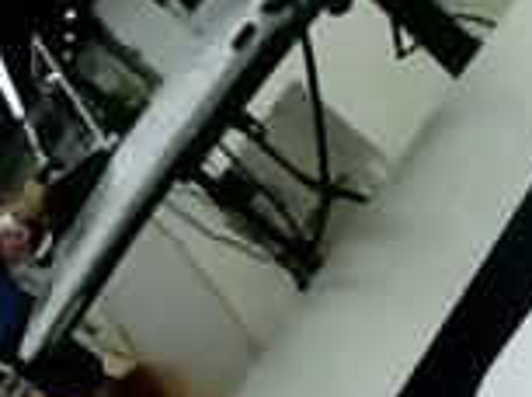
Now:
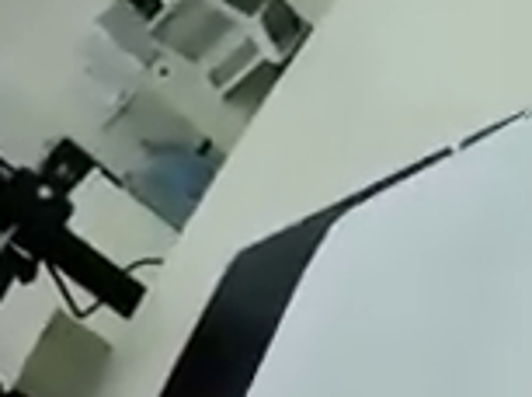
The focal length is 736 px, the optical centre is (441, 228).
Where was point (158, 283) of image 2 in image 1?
[497, 37]
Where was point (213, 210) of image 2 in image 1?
out of view
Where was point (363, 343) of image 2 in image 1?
out of view
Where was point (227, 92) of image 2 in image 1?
out of view
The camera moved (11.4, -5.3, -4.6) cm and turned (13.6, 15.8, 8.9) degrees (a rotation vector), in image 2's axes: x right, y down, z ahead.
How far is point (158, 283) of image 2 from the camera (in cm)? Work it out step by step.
In image 1: (497, 37)
Lens distortion: too large to triangulate
Estimated depth: about 53.7 cm
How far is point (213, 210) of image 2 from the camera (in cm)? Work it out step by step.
In image 1: out of view, so can't triangulate
Estimated depth: about 54.7 cm
